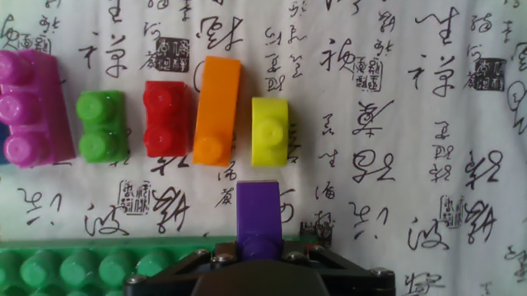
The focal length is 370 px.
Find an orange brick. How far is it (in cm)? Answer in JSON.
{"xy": [218, 94], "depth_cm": 30.9}
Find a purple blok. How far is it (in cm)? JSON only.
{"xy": [39, 142], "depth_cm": 28.9}
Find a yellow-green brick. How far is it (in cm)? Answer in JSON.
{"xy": [269, 107], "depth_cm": 31.2}
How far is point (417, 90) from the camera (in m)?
0.35
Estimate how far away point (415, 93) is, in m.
0.35
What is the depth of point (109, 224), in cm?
33.9
